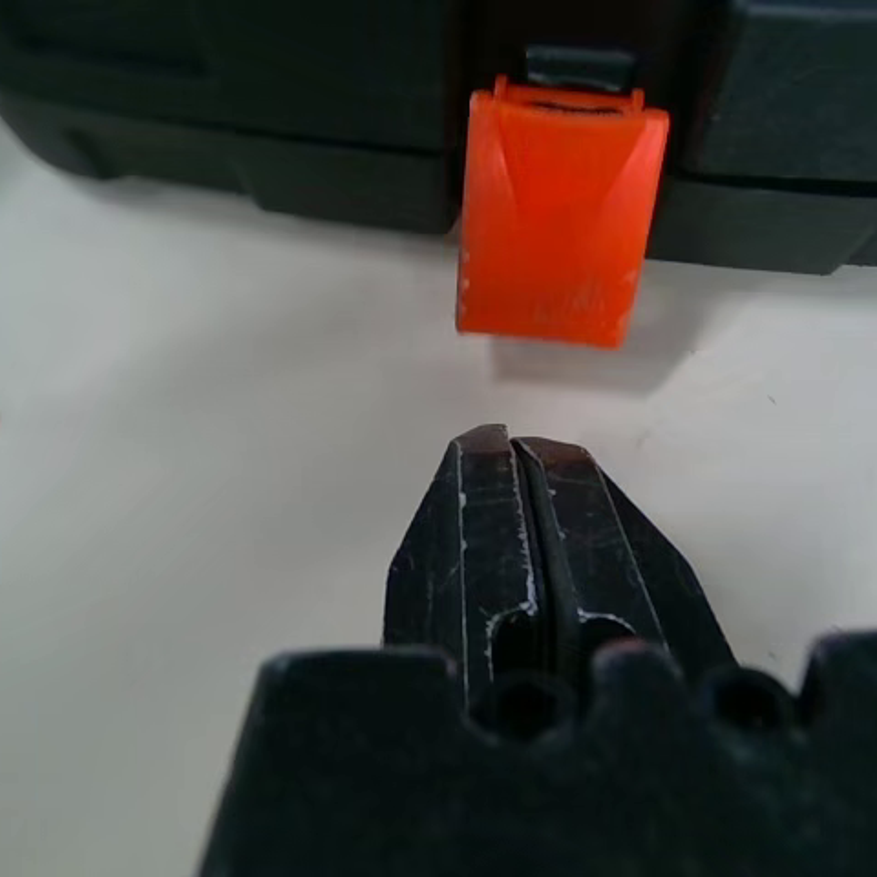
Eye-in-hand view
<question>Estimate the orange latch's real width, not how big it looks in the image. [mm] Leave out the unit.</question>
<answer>25</answer>
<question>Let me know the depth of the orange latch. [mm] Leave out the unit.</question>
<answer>95</answer>
